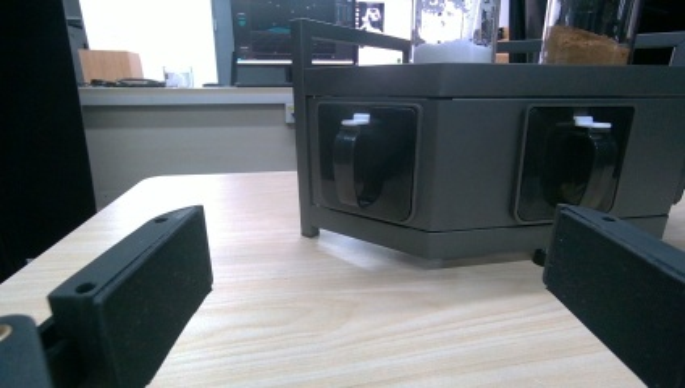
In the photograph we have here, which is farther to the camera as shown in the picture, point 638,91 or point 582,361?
point 638,91

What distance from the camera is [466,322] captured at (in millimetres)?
163

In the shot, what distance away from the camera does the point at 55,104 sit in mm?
1032

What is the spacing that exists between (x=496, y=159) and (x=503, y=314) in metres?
0.079

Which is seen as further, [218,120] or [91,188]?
[218,120]

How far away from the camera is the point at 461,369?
0.136 meters

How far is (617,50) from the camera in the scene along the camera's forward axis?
0.203 meters

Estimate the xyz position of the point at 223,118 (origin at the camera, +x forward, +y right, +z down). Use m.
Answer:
(1.523, -0.516, -0.330)

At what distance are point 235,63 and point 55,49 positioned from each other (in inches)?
32.76

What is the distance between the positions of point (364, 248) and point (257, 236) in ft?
0.255

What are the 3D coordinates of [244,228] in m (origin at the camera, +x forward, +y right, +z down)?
(0.266, -0.074, 0.026)

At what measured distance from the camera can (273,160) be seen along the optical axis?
1634mm

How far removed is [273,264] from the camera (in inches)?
8.41

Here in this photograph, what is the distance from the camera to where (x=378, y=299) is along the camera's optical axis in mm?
179

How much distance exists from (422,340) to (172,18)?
3.432 metres

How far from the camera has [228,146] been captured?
1566 millimetres

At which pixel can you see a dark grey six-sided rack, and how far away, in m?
(485,152), 0.185 m

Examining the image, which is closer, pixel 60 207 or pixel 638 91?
pixel 638 91
